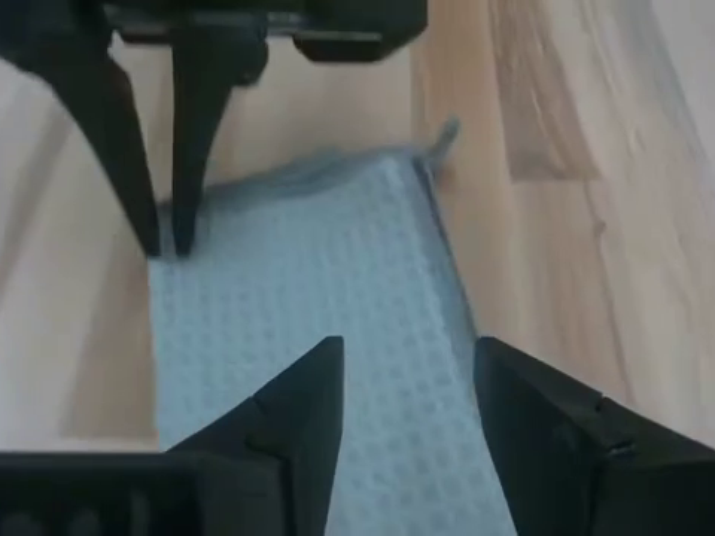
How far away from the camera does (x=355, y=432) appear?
167mm

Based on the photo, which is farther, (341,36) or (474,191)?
(474,191)

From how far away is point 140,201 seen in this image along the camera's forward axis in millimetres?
162

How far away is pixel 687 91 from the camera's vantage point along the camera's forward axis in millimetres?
234

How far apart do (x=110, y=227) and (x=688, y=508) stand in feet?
0.80

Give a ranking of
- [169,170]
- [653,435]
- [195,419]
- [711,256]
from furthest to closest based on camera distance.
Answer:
[169,170] → [711,256] → [195,419] → [653,435]

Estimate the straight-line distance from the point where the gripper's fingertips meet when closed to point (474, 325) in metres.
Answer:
0.09

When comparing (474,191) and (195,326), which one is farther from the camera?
(474,191)

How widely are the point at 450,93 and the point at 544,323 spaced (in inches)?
5.13

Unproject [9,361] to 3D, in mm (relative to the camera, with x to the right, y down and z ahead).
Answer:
(-147, 39, 205)

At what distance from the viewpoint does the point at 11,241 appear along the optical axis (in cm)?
23.4

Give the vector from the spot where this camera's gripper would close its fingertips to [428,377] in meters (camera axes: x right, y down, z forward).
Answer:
(0.013, 0.020, 0.063)

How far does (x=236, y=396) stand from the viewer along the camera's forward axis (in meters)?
0.17

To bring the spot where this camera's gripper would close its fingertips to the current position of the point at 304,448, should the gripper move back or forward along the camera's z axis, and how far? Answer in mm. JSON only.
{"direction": "back", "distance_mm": 44}

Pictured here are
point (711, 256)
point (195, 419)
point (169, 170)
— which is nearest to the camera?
point (195, 419)

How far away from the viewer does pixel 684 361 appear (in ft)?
0.57

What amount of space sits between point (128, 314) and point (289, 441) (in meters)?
0.17

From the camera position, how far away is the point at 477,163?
0.23 metres

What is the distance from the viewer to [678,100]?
0.23 meters

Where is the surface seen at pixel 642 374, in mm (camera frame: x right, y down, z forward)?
(105, 39, 175)

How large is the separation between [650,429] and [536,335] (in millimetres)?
126

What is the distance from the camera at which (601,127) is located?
0.23 meters

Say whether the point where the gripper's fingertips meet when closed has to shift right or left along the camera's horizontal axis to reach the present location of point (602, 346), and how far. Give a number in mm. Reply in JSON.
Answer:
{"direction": "right", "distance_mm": 81}

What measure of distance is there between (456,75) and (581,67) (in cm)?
6.4

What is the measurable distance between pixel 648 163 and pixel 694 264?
0.173 feet

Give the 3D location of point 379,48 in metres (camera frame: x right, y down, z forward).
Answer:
(0.008, -0.086, 0.190)

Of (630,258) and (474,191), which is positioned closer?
(630,258)
